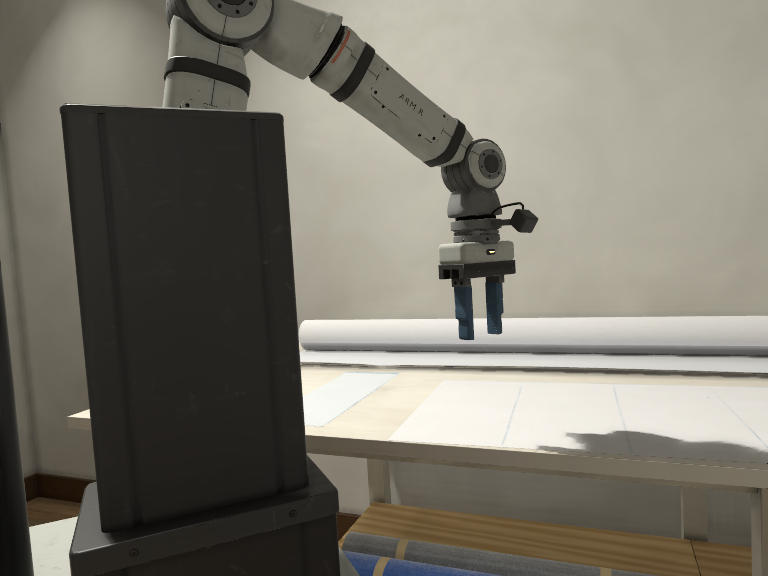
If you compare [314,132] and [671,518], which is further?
[314,132]

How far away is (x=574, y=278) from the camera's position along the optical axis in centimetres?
182.1

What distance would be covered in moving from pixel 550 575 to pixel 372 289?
1110 mm

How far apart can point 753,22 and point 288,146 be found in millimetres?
1551

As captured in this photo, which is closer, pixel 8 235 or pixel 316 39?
pixel 316 39

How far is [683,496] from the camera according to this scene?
5.198ft

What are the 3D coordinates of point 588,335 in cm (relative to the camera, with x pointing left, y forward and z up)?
(-46.9, 127.6, -10.9)

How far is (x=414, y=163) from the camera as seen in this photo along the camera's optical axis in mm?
1984

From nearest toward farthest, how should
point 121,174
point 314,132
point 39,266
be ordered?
1. point 121,174
2. point 314,132
3. point 39,266

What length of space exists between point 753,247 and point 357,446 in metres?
1.44

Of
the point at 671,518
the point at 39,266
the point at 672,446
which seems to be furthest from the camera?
the point at 39,266

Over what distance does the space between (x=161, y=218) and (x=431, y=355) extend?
1103 millimetres

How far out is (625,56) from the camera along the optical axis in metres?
1.71

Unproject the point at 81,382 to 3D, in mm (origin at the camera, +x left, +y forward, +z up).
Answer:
(1457, 2679, -455)

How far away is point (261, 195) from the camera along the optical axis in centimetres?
36.8

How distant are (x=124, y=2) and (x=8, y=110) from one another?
2.806 ft

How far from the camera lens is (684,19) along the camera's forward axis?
5.402 feet

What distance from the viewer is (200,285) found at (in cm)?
35.4

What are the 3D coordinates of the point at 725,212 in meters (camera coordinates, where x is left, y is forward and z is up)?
(-1.014, 1.651, 0.224)

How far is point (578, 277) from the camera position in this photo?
5.958 feet

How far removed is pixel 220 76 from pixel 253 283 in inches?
11.78

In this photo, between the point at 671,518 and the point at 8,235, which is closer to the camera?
the point at 671,518

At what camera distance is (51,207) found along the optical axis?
2652mm
